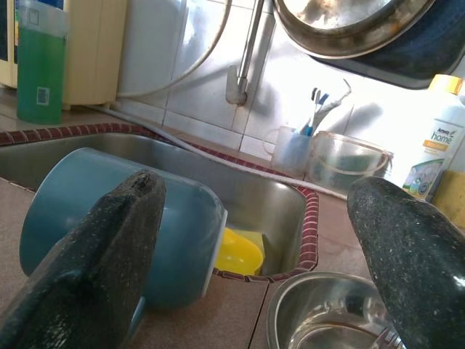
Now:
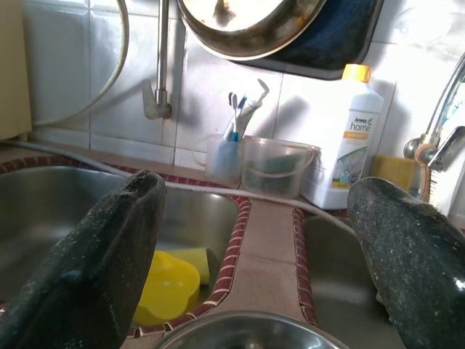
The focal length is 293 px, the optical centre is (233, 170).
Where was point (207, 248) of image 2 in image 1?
[262, 233]
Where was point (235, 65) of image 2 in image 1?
[317, 62]
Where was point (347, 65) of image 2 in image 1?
[437, 76]
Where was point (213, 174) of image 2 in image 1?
[281, 163]
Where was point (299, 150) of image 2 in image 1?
[375, 151]
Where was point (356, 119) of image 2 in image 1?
[439, 129]
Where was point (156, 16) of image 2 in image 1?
[251, 8]
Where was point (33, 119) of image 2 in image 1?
[118, 91]
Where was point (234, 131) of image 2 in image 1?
[309, 126]
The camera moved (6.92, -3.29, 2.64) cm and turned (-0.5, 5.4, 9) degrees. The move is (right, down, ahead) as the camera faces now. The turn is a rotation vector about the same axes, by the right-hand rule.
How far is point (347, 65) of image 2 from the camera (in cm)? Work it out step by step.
Match in image 1: (437, 76)
Lens distortion: small
Corrected for the turn = (437, 76) rotated by (0.5, -5.4, -9) degrees = (383, 51)
Disparity in x = 383 - 347 = 36 px
Pixels from centre = 383 - 233 = 150 px
Depth = (focal length · move right - pixels from centre · move ahead) / disparity = (293 · 6.92 - 150 · 2.64) / 36 = (2027.56 - 396) / 36 = 1631.56 / 36 = 45.3 cm
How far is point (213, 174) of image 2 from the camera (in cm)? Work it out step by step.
Match in image 1: (281, 163)
Lens distortion: small
Corrected for the turn = (281, 163) rotated by (0.5, -5.4, -9) degrees = (251, 155)
Disparity in x = 251 - 213 = 38 px
Pixels from centre = 251 - 233 = 18 px
Depth = (focal length · move right - pixels from centre · move ahead) / disparity = (293 · 6.92 - 18 · 2.64) / 38 = (2027.56 - 47.52) / 38 = 1980.04 / 38 = 52.1 cm
